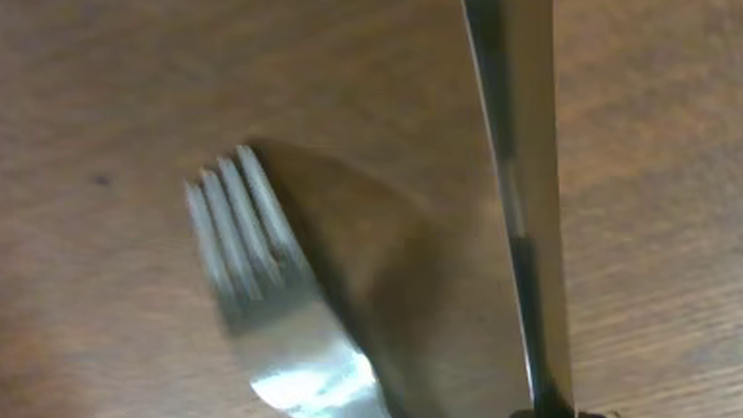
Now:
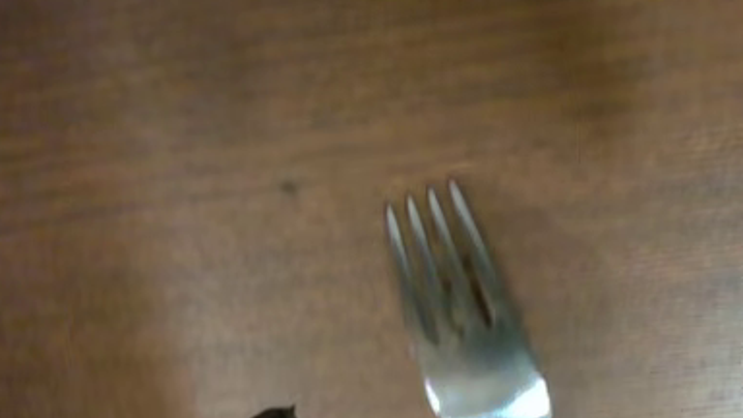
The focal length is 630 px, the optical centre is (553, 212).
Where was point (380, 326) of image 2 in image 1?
[216, 311]
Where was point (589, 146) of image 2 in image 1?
[368, 81]
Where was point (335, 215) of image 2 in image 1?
[148, 201]
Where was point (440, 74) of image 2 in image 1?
[208, 35]
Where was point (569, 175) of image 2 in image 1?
[357, 116]
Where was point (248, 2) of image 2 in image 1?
[21, 1]
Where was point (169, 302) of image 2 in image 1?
[23, 317]
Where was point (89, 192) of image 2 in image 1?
out of view
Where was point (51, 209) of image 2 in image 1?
out of view
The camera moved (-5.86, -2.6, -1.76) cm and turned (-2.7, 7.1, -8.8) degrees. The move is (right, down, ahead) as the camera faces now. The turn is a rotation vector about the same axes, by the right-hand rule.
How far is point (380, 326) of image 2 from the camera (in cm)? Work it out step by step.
Same point in image 1: (216, 311)
Lens distortion: small
Corrected for the turn = (216, 311) rotated by (2.7, -7.1, 8.8) degrees = (100, 225)
Parallax in x = 100 - 380 = -280 px
Pixels from centre = 100 - 553 = -453 px
Depth = (focal length × move right - pixels from centre × move ahead) / parallax = (630 × (-5.86) - (-453) × (-1.76)) / (-280) = (-3691.8 - 797.28) / (-280) = -4489.08 / (-280) = 16.0 cm
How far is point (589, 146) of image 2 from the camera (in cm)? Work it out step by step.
Same point in image 1: (368, 81)
Lens distortion: small
Corrected for the turn = (368, 81) rotated by (2.7, -7.1, 8.8) degrees = (303, 9)
Parallax in x = 303 - 589 = -286 px
Pixels from centre = 303 - 553 = -250 px
Depth = (focal length × move right - pixels from centre × move ahead) / parallax = (630 × (-5.86) - (-250) × (-1.76)) / (-286) = (-3691.8 - 440) / (-286) = -4131.8 / (-286) = 14.4 cm
